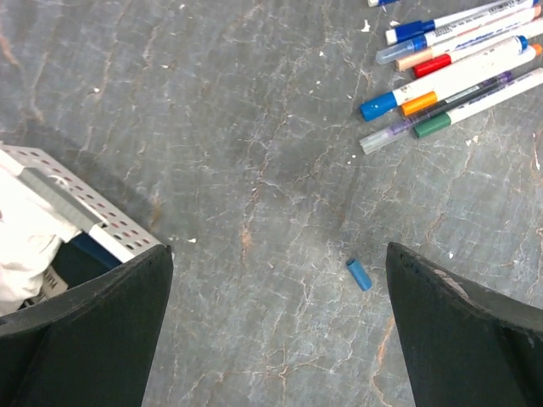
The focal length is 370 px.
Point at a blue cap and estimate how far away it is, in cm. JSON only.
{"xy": [358, 274], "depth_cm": 35.5}
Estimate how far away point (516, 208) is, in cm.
33.5
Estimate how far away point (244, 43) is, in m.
0.352
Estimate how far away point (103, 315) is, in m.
0.091
